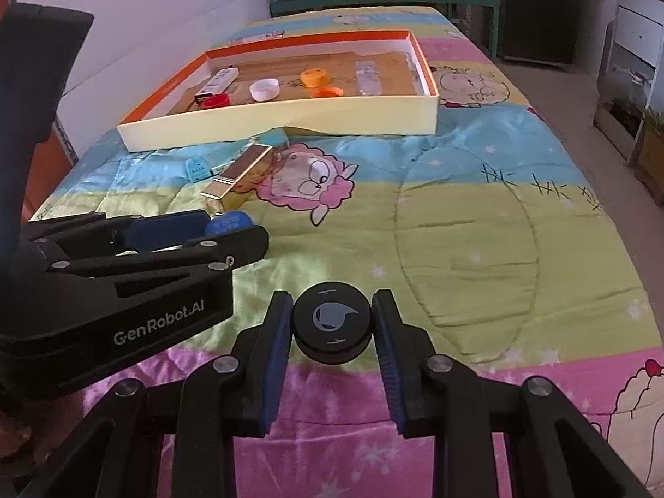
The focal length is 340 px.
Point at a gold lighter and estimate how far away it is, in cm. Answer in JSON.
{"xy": [229, 190], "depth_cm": 20.5}
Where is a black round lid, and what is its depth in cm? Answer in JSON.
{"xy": [330, 315], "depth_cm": 11.5}
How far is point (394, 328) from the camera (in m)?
0.096
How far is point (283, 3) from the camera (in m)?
1.011
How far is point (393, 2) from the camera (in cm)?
100.7
